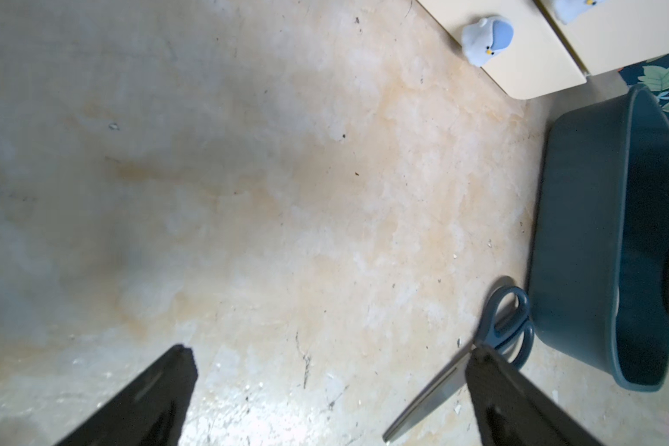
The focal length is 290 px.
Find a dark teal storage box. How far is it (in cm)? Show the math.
Location: (606, 217)
Edge pixels: (597, 367), (612, 99)
Size in the image = √((612 - 597)² + (367 - 99)²) = 268 px
Physical size ≈ 20.7 cm
Depth = focal length × physical size / size in the image = 290 × 20.7 / 268 = 22.4 cm
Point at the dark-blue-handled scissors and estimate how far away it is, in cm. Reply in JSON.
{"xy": [500, 335], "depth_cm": 23.1}
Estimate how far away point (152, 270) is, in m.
0.122
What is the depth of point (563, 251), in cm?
24.8
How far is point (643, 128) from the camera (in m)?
0.304
